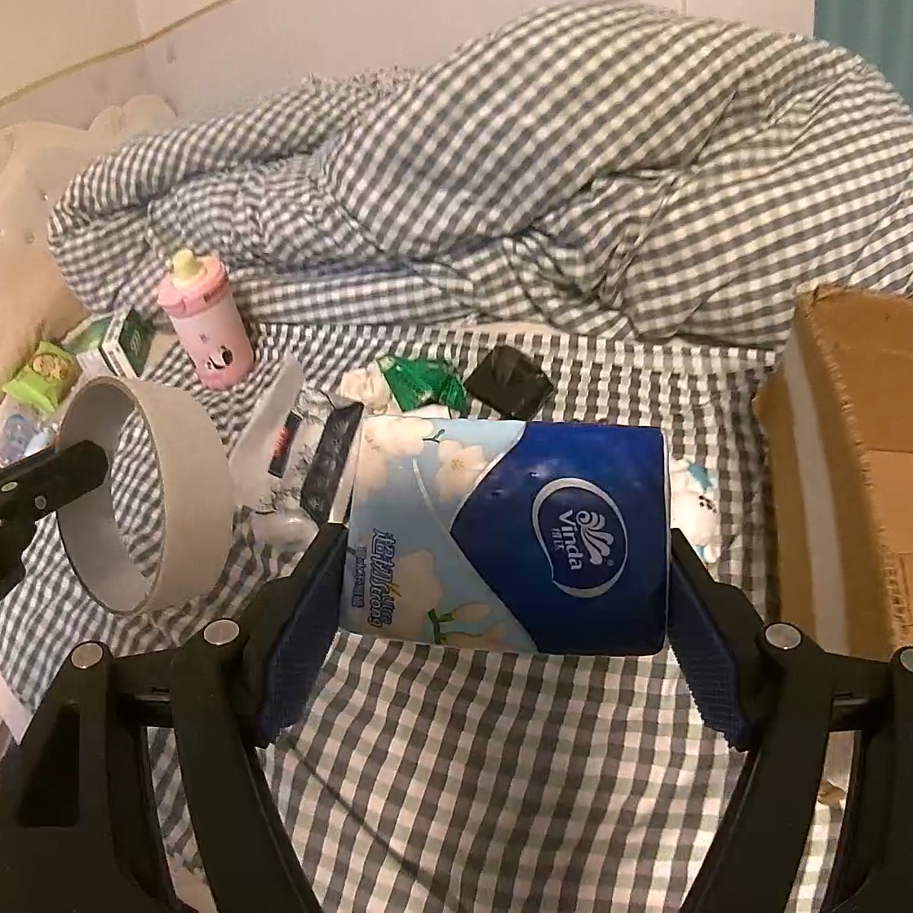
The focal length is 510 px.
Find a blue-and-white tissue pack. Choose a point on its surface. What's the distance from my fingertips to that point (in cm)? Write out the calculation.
Where the fingertips would meet: pixel (507, 539), depth ≈ 12.9 cm
Blue-and-white tissue pack: pixel (501, 535), depth ≈ 10.0 cm
Ahead = object depth − fingertip depth = 10.0 − 12.9 = -2.9 cm
Right of the fingertips ≈ -0.1 cm
Down from the fingertips ≈ -0.9 cm
Distance = √(ahead² + right² + down²) = √((-2.9)² + (-0.1)² + (-0.9)²) = 3.0 cm
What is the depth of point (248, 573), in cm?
33.8
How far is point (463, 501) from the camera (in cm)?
10.4
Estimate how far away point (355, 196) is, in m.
0.46
